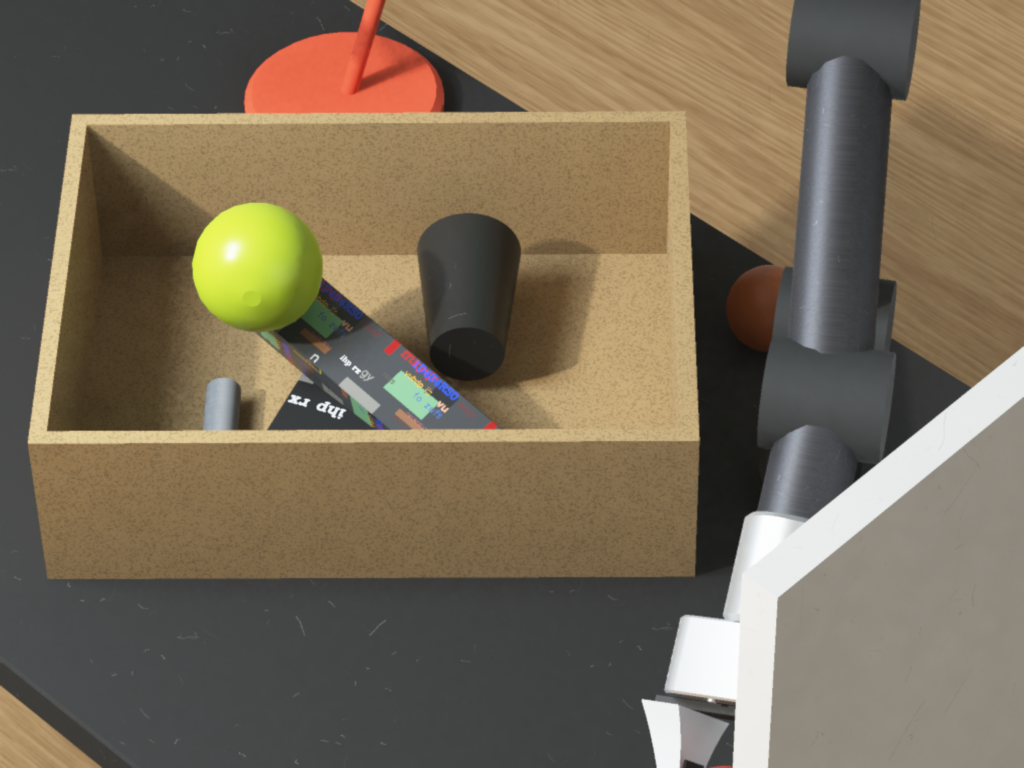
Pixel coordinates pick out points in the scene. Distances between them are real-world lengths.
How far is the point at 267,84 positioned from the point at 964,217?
120.6cm

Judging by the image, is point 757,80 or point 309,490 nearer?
point 309,490

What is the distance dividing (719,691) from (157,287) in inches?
25.62

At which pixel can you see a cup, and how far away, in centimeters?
(468, 292), 240.3 centimeters

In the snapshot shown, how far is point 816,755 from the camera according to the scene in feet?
5.586

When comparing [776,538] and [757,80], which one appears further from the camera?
[757,80]

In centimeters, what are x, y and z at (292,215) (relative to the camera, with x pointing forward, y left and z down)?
(233.5, 13.7, -10.5)

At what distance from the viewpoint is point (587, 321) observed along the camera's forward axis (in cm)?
247.1

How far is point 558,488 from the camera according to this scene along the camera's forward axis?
2.258m

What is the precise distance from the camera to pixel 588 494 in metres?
2.262

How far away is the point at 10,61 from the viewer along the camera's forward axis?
267.2 centimetres

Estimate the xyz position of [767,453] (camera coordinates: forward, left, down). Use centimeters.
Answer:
(233.9, -15.9, 4.3)

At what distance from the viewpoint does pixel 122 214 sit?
2.494 m

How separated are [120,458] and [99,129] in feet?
0.958

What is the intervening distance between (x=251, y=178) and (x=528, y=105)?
1338 mm

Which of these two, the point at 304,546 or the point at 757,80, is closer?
the point at 304,546

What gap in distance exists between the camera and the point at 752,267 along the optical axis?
2.511m

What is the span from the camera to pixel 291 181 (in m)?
2.473
